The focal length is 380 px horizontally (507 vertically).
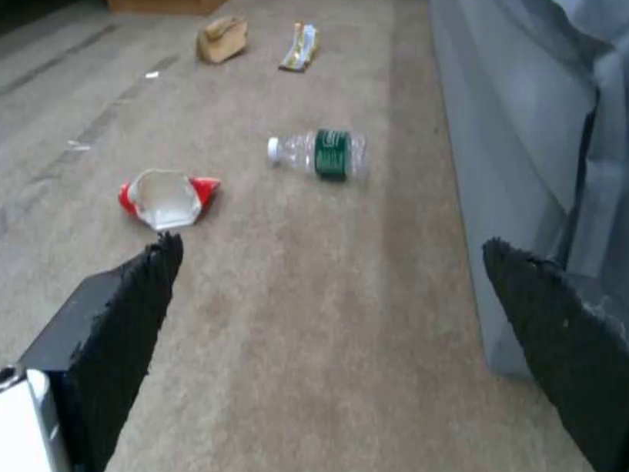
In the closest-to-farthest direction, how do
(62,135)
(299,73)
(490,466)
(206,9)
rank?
(490,466), (62,135), (299,73), (206,9)

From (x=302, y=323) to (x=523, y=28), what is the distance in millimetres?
323

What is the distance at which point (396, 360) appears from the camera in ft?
1.425

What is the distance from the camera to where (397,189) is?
26.19 inches

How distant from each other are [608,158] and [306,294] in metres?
0.344

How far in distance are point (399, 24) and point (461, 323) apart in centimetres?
107.7

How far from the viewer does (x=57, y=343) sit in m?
0.072

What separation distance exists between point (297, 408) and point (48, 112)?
85.2 cm

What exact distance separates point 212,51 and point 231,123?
33.3 cm

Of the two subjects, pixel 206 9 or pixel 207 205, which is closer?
pixel 207 205

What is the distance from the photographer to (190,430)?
376 millimetres

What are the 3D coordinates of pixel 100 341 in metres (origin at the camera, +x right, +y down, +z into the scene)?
(-0.044, 0.016, 0.076)

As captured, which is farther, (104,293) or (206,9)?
(206,9)

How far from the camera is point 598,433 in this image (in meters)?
0.083

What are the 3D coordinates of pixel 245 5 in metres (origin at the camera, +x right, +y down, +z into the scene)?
(-0.277, -0.697, 1.518)

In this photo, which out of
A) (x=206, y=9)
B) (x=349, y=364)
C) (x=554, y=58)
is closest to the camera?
(x=554, y=58)

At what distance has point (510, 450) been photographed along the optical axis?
0.368m

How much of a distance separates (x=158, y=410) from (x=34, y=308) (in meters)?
0.232

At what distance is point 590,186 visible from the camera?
22.7 centimetres

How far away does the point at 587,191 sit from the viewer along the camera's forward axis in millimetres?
229

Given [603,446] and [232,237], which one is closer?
[603,446]

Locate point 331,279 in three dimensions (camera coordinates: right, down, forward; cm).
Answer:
(2.3, 4.6, 51.9)

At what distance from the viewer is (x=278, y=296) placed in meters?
0.497
